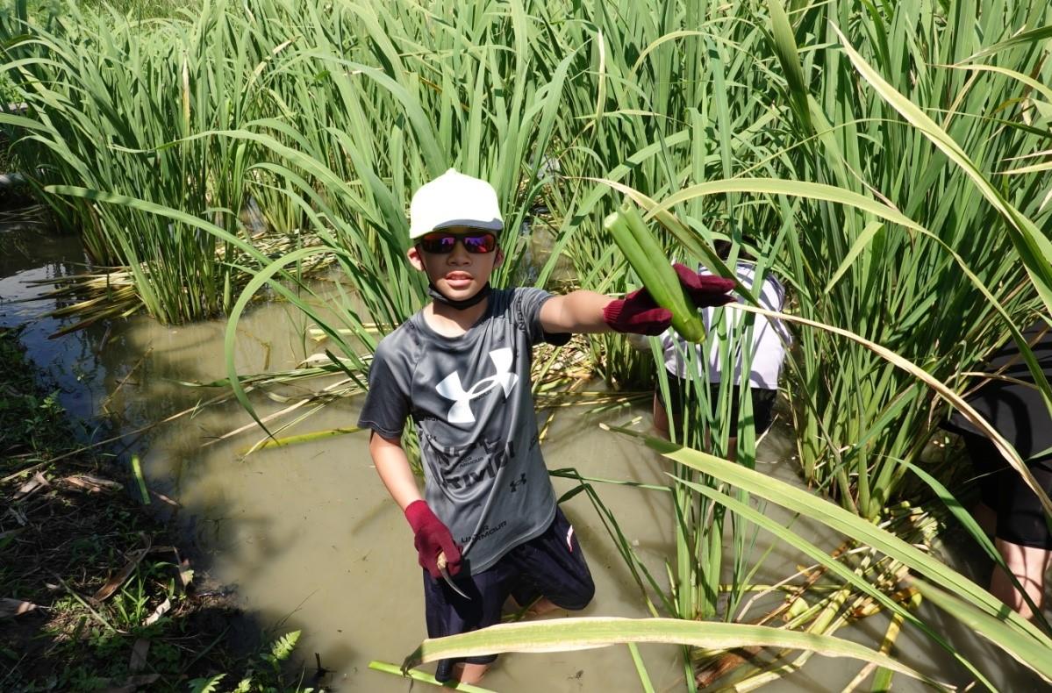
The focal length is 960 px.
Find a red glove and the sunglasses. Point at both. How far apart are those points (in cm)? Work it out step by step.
Red glove: at (659, 317), depth ≈ 146.1 cm
Sunglasses: at (451, 239), depth ≈ 174.6 cm
Gap across the image ≈ 36.7 cm
Depth gap = 174.6 - 146.1 = 28.5 cm
Total distance = √(gap across the image² + depth gap²) = √(36.7² + 28.5²) = 46.5 cm
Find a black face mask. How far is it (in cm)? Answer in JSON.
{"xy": [459, 303], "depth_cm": 179.5}
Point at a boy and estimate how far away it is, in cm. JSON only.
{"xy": [485, 417], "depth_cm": 187.1}
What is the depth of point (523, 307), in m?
1.890
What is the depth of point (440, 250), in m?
1.756
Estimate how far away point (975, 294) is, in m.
2.014
